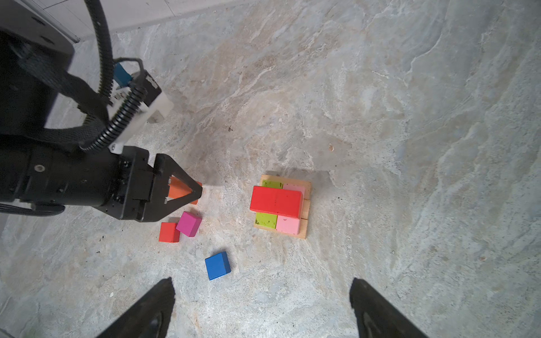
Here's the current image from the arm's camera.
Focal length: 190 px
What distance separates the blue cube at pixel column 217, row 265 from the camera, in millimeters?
About 280 mm.
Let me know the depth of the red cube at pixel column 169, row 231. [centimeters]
Maybe 31.6 cm.
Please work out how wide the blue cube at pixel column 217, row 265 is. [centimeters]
Maybe 3.4 cm.
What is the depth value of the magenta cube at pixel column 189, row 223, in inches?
Around 12.1 in.
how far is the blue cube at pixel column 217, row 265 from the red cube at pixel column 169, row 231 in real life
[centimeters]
roughly 10.2 cm
